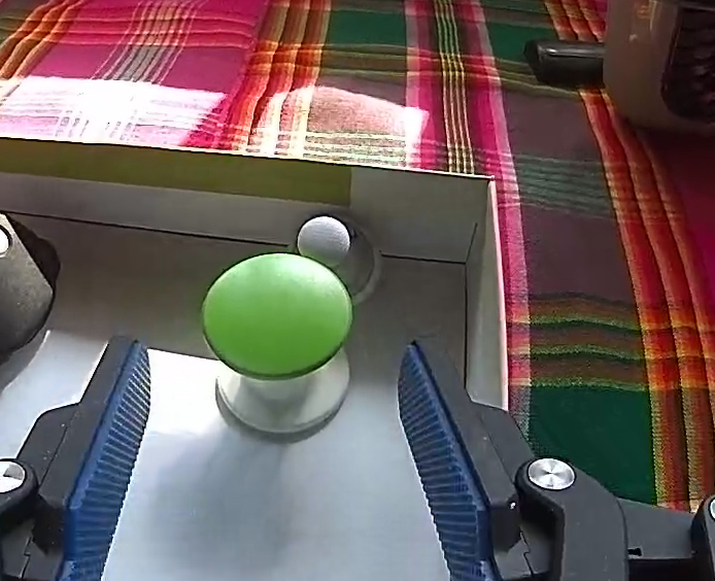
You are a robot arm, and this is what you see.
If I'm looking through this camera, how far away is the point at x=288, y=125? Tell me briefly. From the viewpoint of this photo, the point at x=288, y=125 is 22.6 cm away.
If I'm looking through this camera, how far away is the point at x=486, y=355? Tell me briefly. From the viewpoint of this photo, the point at x=486, y=355 is 14.5 cm away.
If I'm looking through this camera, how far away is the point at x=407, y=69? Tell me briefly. From the viewpoint of this photo, the point at x=407, y=69 is 25.2 cm away.
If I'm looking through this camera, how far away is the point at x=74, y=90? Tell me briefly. From the viewpoint of this photo, the point at x=74, y=90 is 23.5 cm away.
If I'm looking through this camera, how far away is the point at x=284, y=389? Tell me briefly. From the viewpoint of this photo, the point at x=284, y=389 is 15.3 cm away.
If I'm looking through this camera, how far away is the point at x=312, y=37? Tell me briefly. From the viewpoint of this photo, the point at x=312, y=37 is 26.8 cm away.
